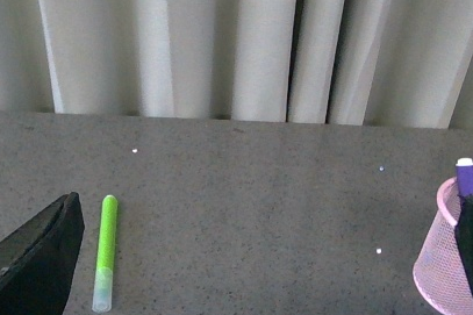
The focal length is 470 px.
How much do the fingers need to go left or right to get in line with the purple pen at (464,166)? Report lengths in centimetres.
19.7 centimetres right.
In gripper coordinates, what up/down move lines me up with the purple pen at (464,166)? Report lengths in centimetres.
16.5 centimetres down.
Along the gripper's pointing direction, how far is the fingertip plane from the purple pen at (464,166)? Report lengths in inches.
9.5 inches.
